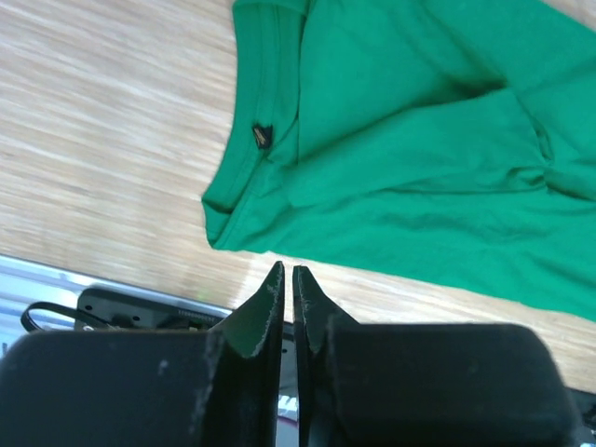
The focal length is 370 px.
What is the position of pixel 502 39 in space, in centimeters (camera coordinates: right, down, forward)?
(12.8, -11.7, 22.7)

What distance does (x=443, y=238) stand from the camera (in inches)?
12.01

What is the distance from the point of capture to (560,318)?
37.2cm

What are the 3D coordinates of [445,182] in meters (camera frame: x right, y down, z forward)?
(0.112, -0.033, 0.279)

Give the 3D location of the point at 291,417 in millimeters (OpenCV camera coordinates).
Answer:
(-8, 217, 410)

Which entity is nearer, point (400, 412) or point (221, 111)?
point (400, 412)

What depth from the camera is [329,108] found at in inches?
9.58

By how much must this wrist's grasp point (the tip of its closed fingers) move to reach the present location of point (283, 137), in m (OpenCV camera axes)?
(-0.007, -0.079, 0.102)

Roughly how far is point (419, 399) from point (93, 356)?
0.028m

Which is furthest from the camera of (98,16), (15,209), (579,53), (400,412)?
(15,209)

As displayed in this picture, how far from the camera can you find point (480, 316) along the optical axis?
1.191ft

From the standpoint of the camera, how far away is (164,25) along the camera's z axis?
215 mm

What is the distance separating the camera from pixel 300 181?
0.863 feet

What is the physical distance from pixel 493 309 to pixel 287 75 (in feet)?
0.973

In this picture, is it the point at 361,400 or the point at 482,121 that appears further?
the point at 482,121

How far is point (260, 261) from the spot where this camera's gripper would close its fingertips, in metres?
0.163

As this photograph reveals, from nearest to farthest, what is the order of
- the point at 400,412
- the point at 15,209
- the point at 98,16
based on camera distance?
1. the point at 400,412
2. the point at 98,16
3. the point at 15,209

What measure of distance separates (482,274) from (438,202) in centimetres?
9.6

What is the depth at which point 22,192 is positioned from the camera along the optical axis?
0.867 ft

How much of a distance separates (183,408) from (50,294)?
354mm

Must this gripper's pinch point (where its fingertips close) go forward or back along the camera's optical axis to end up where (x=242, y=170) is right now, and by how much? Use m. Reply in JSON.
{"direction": "forward", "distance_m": 0.113}

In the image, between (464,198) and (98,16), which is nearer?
(98,16)

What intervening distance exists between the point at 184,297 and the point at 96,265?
7.7 cm

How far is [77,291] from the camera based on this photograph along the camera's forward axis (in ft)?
1.032

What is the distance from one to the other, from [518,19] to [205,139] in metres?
0.213

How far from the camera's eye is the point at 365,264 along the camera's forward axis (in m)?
0.316

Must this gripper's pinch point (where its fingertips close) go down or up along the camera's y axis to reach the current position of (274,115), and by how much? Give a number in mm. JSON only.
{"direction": "up", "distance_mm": 91}
